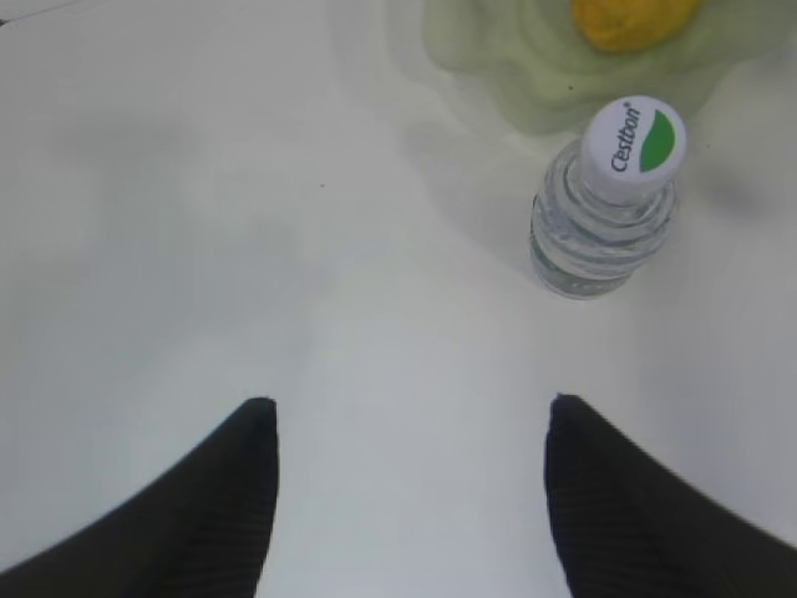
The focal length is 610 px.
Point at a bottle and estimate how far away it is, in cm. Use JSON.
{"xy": [605, 206], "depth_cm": 22.1}
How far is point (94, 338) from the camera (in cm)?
42.7
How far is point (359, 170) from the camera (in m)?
0.409
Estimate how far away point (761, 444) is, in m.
0.335
